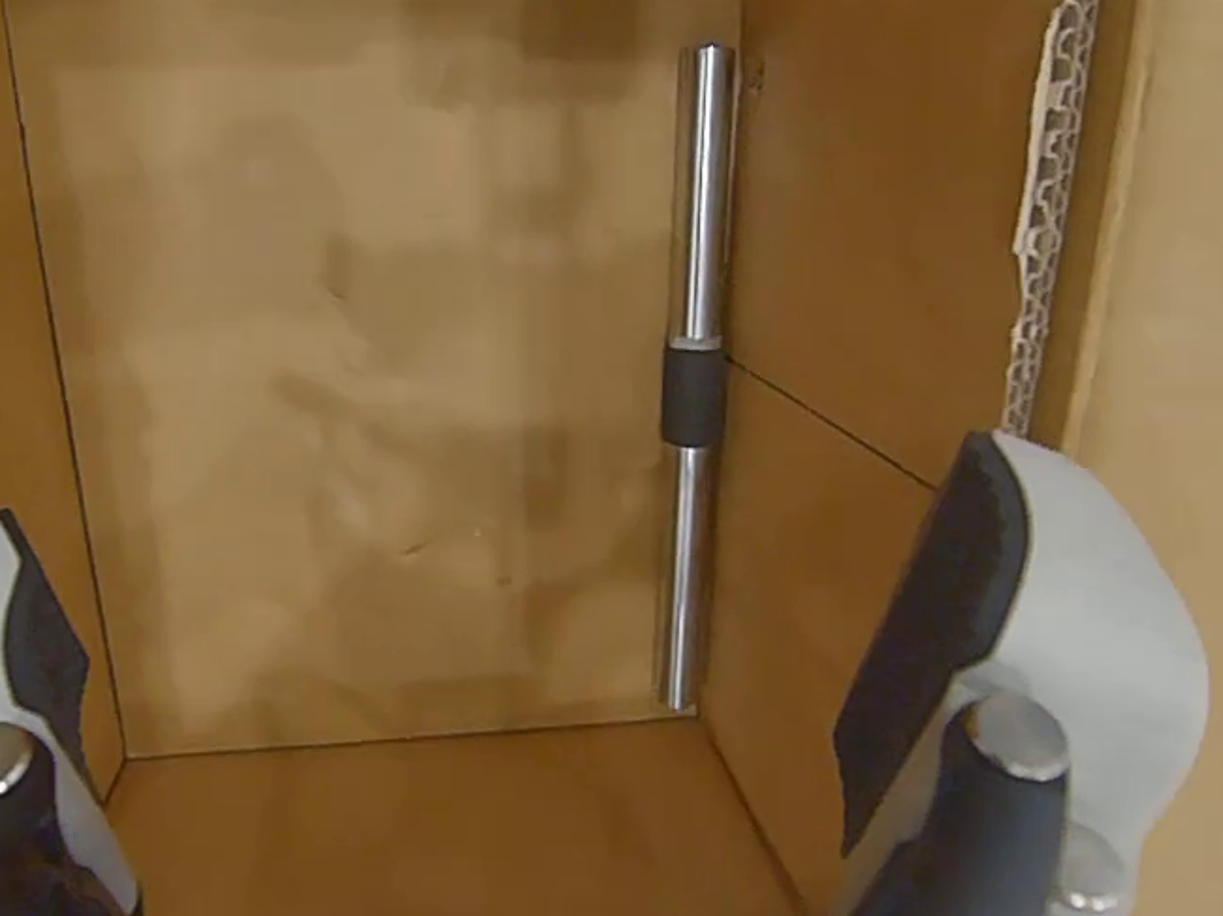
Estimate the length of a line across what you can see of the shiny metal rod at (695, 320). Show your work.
Physical span ≈ 23.6 cm
Endpoints: (681, 712), (706, 46)
Span in pixels = √((706 - 681)² + (712 - 46)²) = 666 px
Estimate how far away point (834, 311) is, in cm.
23.1
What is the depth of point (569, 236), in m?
0.293
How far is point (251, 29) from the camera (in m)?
0.267
